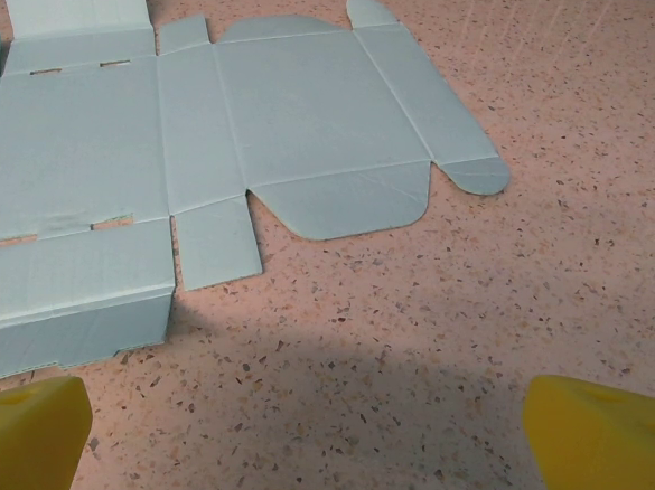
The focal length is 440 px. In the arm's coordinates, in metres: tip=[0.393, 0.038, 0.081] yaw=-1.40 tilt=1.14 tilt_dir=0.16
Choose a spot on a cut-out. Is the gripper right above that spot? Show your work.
Cut-out: at (9, 242)
Going straight down, the gripper lands at: (300, 470)
Error right in the picture ≈ -0.138 m
Error up in the picture ≈ 0.097 m
Picture right, in the arm's axes = (cos(yaw), sin(yaw)) = (cos(-1.40), sin(-1.40)) = (0.170, -0.985)
Picture up, in the arm's axes = (-sin(yaw), cos(yaw)) = (0.985, 0.170)
Move = error right × picture right + error up × picture up = -0.138 × (0.170, -0.985) + 0.097 × (0.985, 0.170) = (0.072, 0.152) m
Goal = tip + move = (0.393, 0.038) + (0.072, 0.152) = (0.465, 0.190) m
Distance to move = √(0.072² + 0.152²) = 0.168 m
Lined up (within 0.02 m)? 0.168 ≥ 0.02, so no
